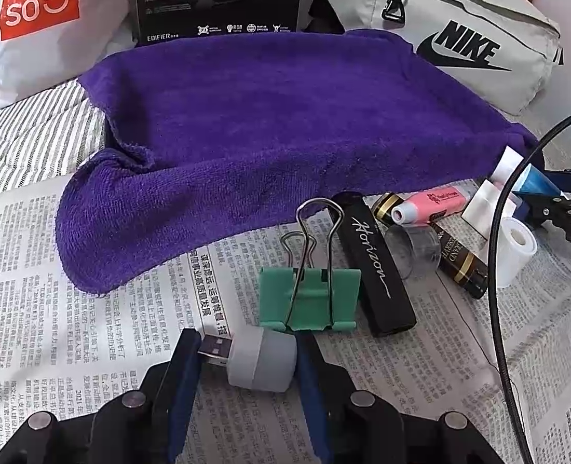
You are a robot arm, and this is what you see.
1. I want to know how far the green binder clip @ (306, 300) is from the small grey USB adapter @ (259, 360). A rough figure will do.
0.03 meters
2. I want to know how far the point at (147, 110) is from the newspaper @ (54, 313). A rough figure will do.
0.17 meters
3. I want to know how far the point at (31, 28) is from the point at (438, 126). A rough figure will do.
0.40 meters
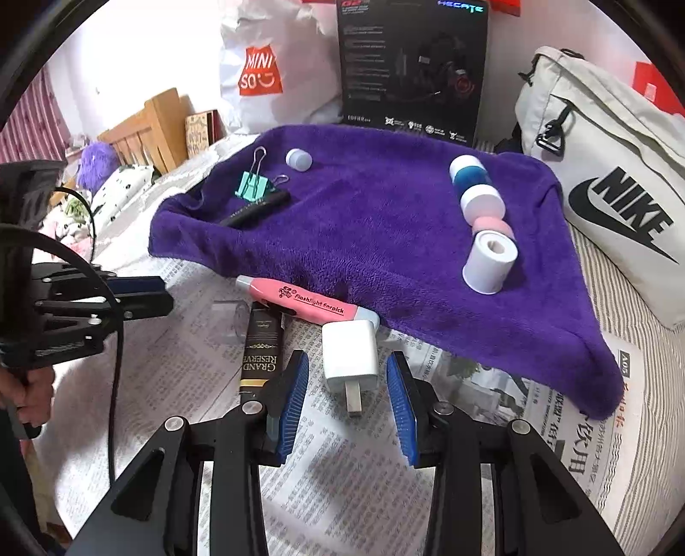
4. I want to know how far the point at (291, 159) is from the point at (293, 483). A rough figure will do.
0.28 meters
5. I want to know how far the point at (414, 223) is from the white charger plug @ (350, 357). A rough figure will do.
0.13 meters
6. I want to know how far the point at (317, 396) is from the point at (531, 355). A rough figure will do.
0.11 meters
